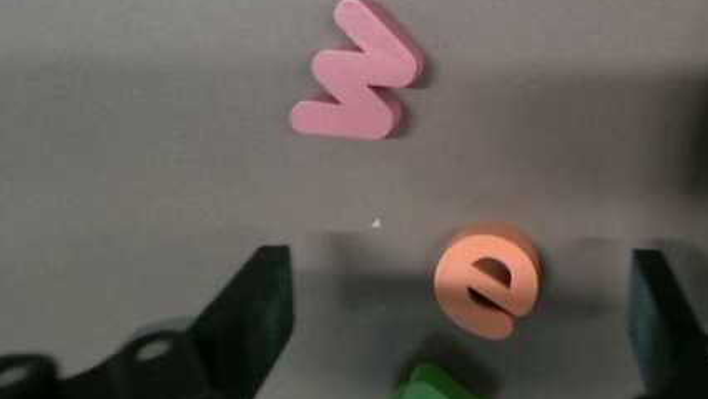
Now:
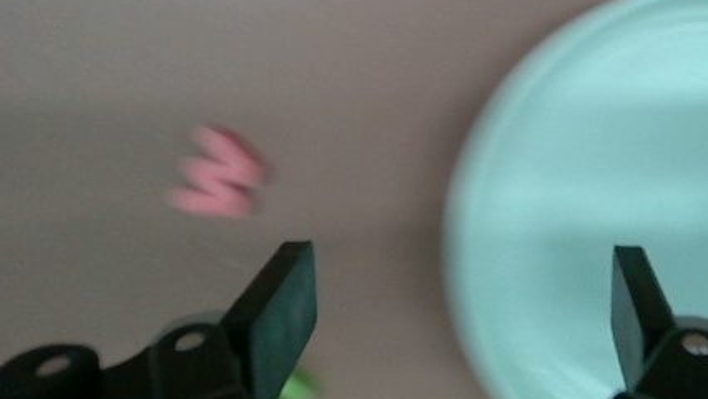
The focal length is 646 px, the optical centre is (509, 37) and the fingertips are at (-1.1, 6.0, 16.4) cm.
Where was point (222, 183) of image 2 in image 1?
[359, 83]
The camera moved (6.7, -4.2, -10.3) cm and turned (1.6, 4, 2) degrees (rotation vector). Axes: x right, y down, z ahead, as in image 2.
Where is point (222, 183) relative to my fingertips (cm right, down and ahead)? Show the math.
Same point in image 1: (359, 83)
Lens distortion: small
Corrected for the turn = (359, 83) rotated by (-1.6, -4, -2) degrees = (312, 108)
Shift in x = 312 − 222 = 90 px
Pixels from centre = 312 − 509 = -197 px
Depth = (focal length × move right − pixels from centre × move ahead) ÷ shift = (646 × 6.7 − (-197) × (-10.3)) ÷ 90 = (4328.2 − 2029.1) ÷ 90 = 2299.1 ÷ 90 = 25.5 cm
Right of the camera = (x − centre x) × depth ÷ focal length = (222 − 509) × 25.5 ÷ 646 = -11.3 cm
Down from the camera = (y − centre y) × depth ÷ focal length = (183 − 37) × 25.5 ÷ 646 = 5.8 cm
From the fingertips = (right, down, depth) − fingertips = (-11.3, 5.8, 25.5) − (-1.1, 6.0, 16.4) = (-10.2, -0.2, 9.1) cm
Would closing now pinch that exact spot? no
